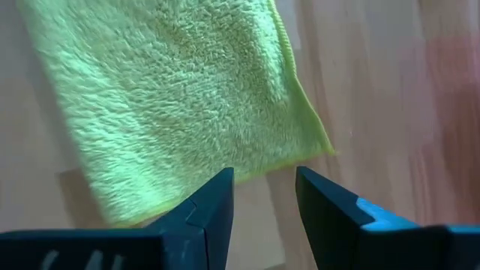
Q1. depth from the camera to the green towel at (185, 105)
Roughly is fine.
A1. Approximately 160mm

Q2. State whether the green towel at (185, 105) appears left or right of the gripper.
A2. Left

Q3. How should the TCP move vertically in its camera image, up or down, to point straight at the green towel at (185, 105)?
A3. Up

